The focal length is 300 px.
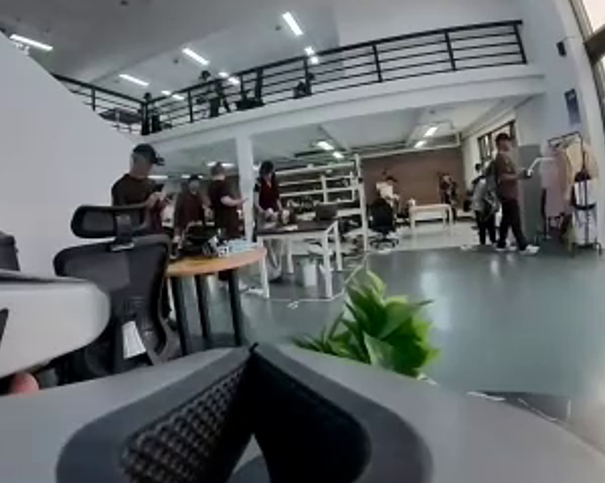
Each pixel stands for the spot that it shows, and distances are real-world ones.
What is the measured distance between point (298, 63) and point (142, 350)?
220.72 inches

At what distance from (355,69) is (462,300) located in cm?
410.1

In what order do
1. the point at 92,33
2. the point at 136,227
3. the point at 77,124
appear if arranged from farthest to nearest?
the point at 92,33 > the point at 77,124 > the point at 136,227

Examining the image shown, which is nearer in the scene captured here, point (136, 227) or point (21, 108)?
point (136, 227)

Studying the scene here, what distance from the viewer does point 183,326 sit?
2058 mm

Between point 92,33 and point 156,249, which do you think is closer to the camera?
point 156,249

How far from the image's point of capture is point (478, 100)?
14.297ft

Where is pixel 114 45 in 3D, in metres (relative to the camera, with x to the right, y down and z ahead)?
(-4.254, -4.464, 5.292)

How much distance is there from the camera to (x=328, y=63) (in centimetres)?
487.8

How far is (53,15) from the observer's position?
3.95 meters

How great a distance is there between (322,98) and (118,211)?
448.0 centimetres

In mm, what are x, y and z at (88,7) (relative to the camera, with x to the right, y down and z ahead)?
(-4260, -4706, 4142)

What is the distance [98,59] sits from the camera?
548.9 cm

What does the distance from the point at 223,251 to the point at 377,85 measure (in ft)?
13.12

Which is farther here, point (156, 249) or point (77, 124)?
point (77, 124)

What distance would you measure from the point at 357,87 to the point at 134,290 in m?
4.65

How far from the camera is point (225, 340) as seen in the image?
241.9 cm

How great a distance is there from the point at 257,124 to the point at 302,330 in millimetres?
3885

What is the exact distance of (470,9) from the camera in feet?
13.38

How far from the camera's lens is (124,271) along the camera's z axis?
1.18 metres

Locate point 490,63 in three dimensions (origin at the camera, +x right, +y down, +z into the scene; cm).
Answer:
(325.3, -283.9, 427.3)

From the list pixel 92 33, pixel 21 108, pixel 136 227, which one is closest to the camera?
pixel 136 227

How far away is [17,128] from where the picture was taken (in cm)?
211.1
